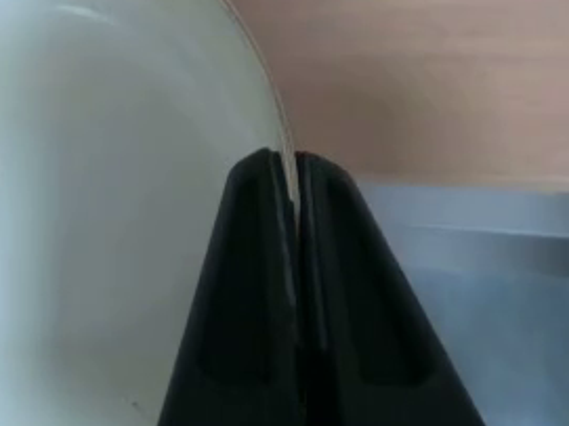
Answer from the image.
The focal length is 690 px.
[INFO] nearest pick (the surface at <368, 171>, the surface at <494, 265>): the surface at <368, 171>
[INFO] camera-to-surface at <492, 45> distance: 224 mm
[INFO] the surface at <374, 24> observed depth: 235 mm
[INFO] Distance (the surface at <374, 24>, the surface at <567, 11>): 60 mm
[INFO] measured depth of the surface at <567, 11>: 221 mm
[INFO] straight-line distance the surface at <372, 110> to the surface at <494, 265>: 656 mm
